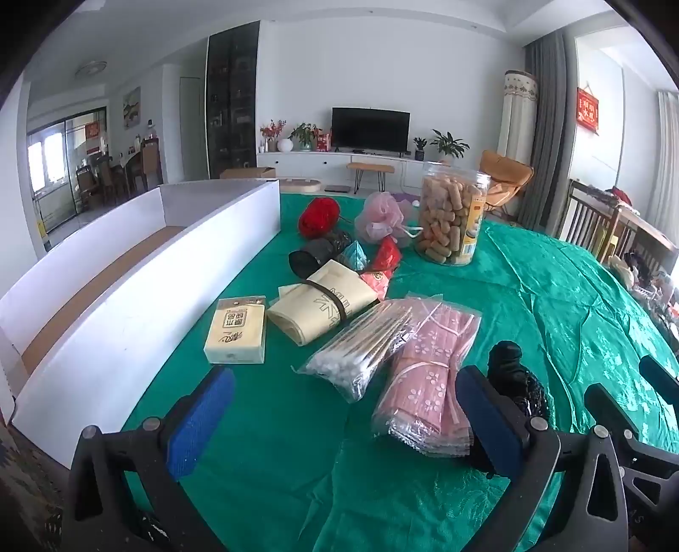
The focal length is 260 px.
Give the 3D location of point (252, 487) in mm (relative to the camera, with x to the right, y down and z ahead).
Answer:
(-62, 133, 134)

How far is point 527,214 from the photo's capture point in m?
2.112

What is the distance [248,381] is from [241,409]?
0.029 meters

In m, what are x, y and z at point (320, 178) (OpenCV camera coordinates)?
(-0.271, -1.328, 2.850)

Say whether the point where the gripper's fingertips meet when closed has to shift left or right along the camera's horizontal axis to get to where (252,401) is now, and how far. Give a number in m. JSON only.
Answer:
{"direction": "left", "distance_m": 0.075}

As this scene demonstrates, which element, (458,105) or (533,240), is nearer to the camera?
(533,240)

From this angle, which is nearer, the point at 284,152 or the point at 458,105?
the point at 458,105

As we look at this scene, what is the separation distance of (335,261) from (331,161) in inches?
110.78

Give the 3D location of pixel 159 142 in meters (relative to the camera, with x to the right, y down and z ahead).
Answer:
(-2.925, -2.389, 2.876)

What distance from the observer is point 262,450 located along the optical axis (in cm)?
15.9

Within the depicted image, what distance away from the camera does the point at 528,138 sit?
1.816 meters

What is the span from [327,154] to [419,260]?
2.760 meters

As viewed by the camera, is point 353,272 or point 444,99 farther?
point 444,99

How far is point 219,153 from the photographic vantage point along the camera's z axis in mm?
2886

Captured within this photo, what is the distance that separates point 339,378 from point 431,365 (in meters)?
0.075

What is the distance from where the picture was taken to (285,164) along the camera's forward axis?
284.0 centimetres

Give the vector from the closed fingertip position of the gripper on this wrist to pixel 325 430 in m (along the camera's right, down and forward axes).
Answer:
(-0.013, 0.069, 0.047)

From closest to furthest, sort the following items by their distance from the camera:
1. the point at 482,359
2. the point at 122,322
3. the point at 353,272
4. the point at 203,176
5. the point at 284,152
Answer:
1. the point at 122,322
2. the point at 482,359
3. the point at 353,272
4. the point at 284,152
5. the point at 203,176

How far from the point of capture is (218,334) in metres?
0.222

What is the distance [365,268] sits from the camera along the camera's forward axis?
331mm

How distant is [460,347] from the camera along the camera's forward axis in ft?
0.741

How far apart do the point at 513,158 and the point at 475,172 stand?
2.576 m

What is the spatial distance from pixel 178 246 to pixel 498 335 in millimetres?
359

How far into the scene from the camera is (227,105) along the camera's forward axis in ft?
8.154

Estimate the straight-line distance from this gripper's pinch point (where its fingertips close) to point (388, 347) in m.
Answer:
0.091

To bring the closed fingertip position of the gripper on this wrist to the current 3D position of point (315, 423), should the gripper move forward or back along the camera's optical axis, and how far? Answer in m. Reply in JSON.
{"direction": "forward", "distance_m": 0.052}

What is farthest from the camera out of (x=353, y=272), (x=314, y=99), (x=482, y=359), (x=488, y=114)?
(x=314, y=99)
